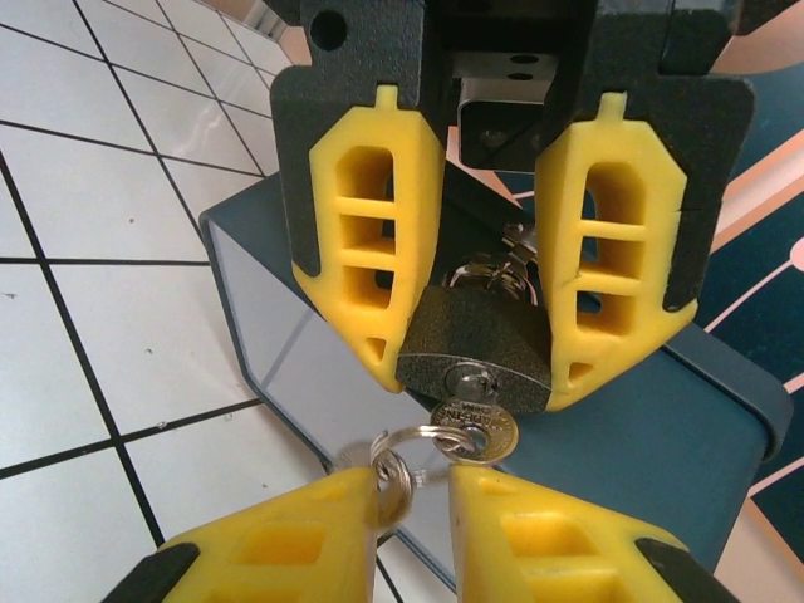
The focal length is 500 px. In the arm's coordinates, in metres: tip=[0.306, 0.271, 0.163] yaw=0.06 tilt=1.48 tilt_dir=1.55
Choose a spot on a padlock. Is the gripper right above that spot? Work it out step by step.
Padlock: pixel (475, 346)
Where the gripper would land: (401, 497)
Gap right in the picture: about -0.002 m
Gap up in the picture: about 0.021 m
Picture right, in the arm's axes = (cos(yaw), sin(yaw)) = (cos(0.06), sin(0.06)) = (0.998, 0.060)
Picture up, in the arm's axes = (-sin(yaw), cos(yaw)) = (-0.060, 0.998)
Move = gap right * picture right + gap up * picture up = -0.002 * (0.998, 0.060) + 0.021 * (-0.060, 0.998) = (-0.003, 0.021) m
Goal = tip + move = (0.306, 0.271) + (-0.003, 0.021) = (0.303, 0.292) m
Distance to move = sqrt((-0.003)^2 + 0.021^2) = 0.021 m
Lined up (within 0.02 m)? 0.021 >= 0.02, so no
